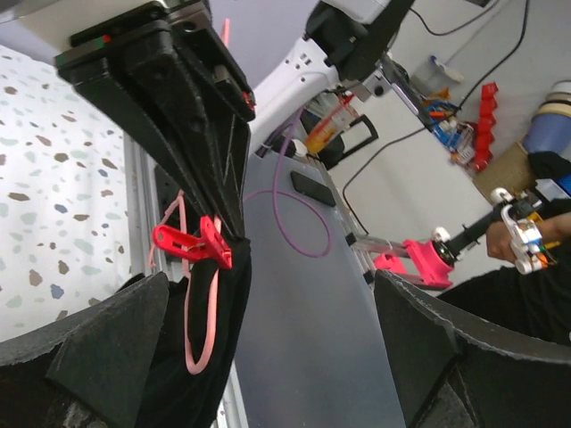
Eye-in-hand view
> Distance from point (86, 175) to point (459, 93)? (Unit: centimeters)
273.4 centimeters
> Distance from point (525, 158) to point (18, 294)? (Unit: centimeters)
239.9 centimeters
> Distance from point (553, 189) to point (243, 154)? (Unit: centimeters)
214.7 centimeters
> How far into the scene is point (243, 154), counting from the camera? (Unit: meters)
0.239 meters
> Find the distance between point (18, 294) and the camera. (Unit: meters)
0.363 meters
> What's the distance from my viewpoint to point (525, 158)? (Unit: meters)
2.032 meters
